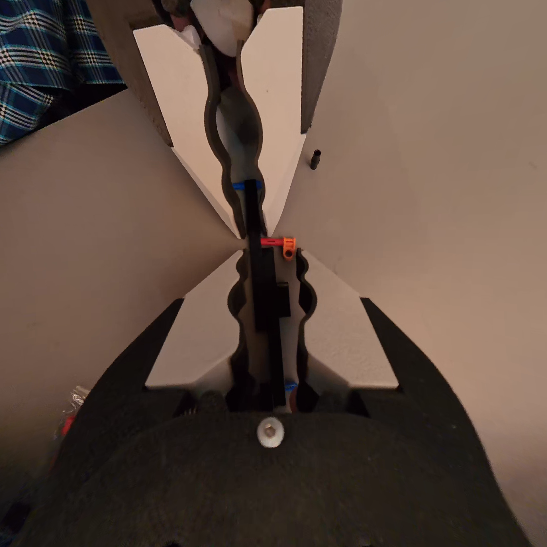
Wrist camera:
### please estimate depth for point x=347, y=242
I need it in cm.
16.0

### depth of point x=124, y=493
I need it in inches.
1.6

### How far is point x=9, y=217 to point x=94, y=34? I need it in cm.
15.9

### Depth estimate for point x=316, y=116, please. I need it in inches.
6.6

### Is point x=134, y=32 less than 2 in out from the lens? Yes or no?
No

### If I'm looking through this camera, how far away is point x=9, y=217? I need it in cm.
16.6

